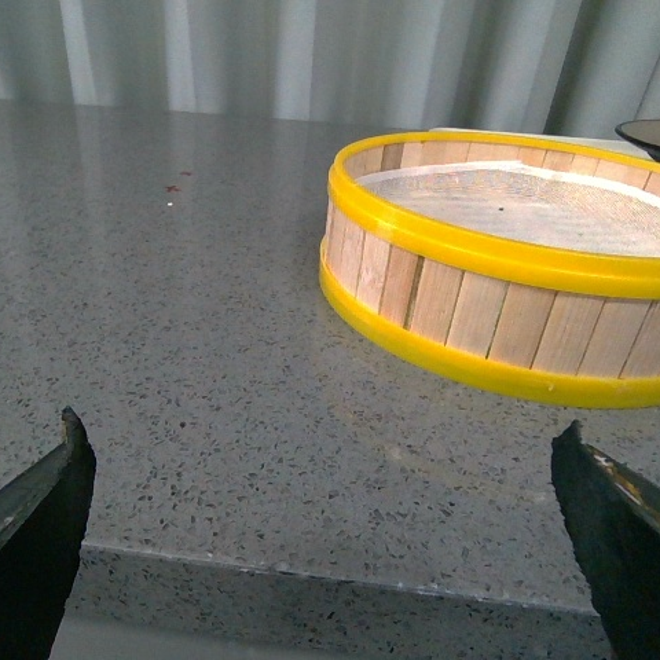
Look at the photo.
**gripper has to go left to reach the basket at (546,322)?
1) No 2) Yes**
1

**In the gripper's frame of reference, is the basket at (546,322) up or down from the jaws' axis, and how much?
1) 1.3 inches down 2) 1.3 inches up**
1

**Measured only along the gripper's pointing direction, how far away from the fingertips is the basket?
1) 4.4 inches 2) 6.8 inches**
1

